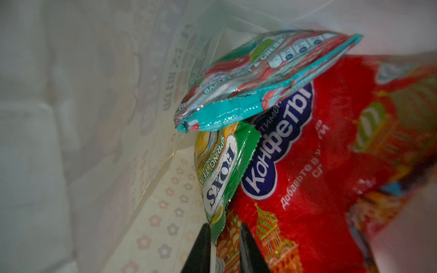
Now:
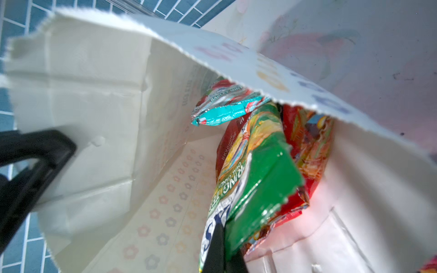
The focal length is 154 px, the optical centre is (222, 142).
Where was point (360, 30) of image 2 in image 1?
out of view
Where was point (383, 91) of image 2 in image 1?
out of view
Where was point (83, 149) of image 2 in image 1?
moved
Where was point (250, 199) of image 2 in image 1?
moved
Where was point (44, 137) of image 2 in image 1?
moved
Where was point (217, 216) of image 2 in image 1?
moved
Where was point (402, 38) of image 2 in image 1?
out of view
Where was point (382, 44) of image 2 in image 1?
out of view
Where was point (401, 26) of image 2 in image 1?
out of view
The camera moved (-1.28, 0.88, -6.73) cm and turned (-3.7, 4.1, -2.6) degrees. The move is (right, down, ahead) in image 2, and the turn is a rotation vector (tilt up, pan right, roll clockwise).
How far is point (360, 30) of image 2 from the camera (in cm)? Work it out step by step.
Match in image 1: out of view, so can't triangulate
Depth ~ 20.6 cm
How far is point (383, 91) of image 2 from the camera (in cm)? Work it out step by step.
Match in image 1: out of view, so can't triangulate
Depth ~ 18.3 cm
